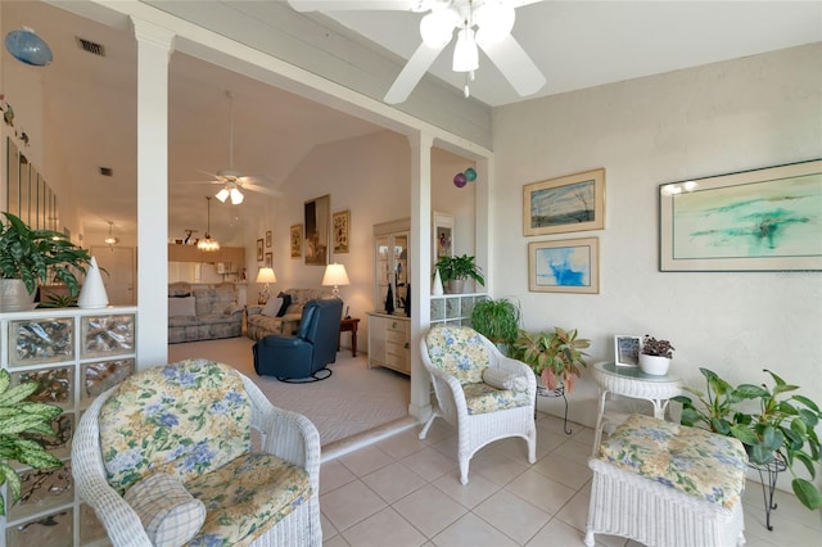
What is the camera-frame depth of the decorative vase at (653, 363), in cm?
219.7
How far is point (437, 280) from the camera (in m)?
3.057
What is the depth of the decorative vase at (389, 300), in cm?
437.9
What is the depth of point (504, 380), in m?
2.381
